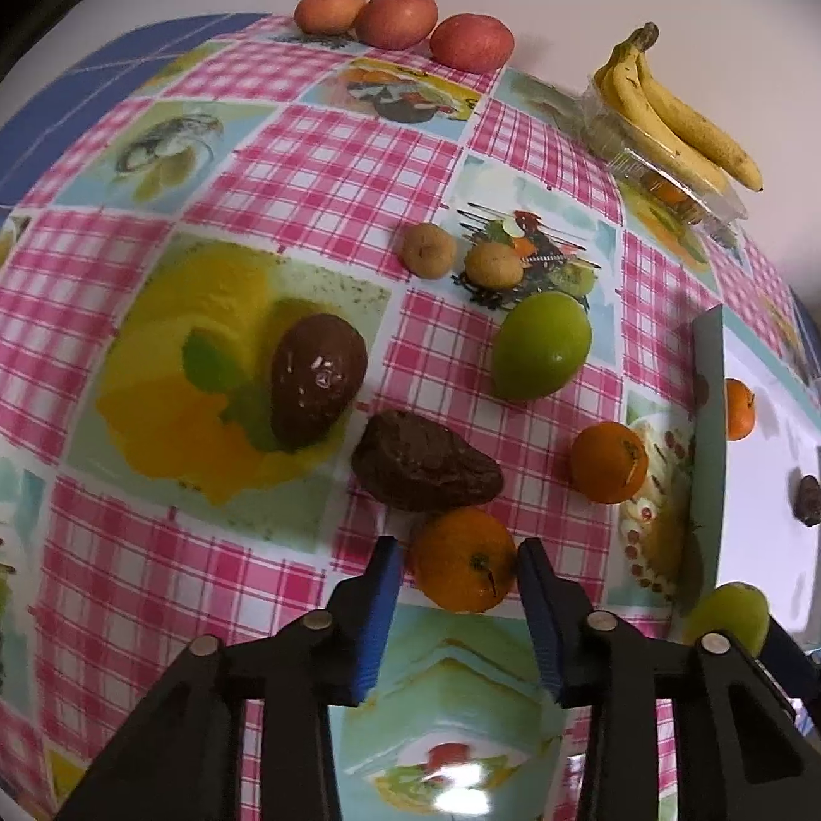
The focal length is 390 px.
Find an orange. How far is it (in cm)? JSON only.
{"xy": [464, 551], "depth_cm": 11.5}
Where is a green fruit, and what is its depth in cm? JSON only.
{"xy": [541, 343], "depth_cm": 14.4}
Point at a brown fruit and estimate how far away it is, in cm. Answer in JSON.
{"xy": [429, 246], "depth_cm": 15.1}
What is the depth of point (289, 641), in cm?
6.8
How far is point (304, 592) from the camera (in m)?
0.12
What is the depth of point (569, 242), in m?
0.21
